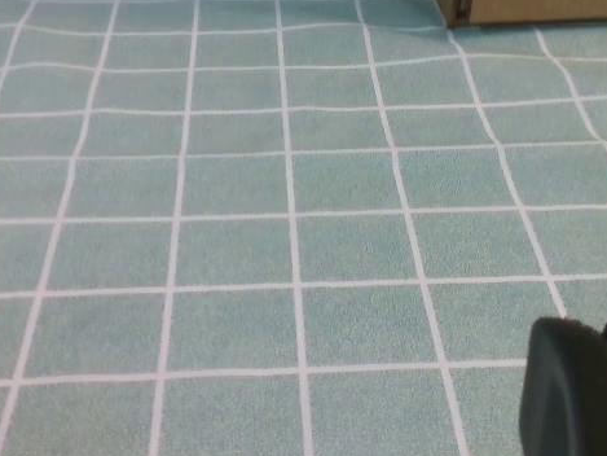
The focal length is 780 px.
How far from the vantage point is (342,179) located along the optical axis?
1.019 feet

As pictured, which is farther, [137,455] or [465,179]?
[465,179]

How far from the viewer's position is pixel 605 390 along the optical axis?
0.093 meters

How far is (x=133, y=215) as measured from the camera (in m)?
0.293

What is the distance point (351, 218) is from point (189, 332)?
7.8cm

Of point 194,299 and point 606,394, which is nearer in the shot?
point 606,394

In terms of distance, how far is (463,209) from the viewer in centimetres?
29.8

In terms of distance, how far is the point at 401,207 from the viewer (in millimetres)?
298

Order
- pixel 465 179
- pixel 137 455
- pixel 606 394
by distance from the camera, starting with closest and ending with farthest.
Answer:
pixel 606 394 → pixel 137 455 → pixel 465 179

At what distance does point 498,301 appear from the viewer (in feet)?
0.871

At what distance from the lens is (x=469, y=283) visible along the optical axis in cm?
27.1

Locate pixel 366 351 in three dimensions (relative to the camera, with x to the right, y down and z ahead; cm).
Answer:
(2.0, 3.9, 24.9)

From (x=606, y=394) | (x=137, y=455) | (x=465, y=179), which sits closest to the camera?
(x=606, y=394)

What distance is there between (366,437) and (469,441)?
0.029m

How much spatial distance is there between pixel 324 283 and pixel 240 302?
3.0 cm

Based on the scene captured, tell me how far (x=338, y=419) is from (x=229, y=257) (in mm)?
76

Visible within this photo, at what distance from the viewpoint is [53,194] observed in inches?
11.81

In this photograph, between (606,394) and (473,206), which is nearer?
(606,394)

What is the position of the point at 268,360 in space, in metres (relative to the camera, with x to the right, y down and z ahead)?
(-0.011, 0.041, 0.245)

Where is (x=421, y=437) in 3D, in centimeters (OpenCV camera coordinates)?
(3.4, 6.0, 22.8)

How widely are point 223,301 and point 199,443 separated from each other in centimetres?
5.5

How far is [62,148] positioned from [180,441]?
0.151m

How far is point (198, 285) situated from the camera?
26.8 centimetres
